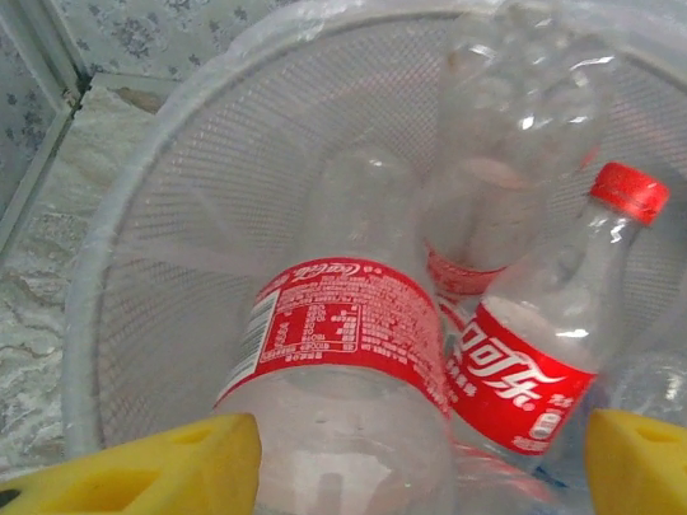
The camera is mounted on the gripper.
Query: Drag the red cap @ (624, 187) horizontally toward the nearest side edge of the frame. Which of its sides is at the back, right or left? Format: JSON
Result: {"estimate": "left"}
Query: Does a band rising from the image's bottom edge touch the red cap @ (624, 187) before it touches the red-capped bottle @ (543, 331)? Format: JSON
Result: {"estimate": "no"}
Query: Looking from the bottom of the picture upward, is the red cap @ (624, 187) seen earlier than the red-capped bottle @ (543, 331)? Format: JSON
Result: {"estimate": "no"}
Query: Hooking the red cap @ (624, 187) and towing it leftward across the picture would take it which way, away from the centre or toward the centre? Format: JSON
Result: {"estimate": "toward the centre"}
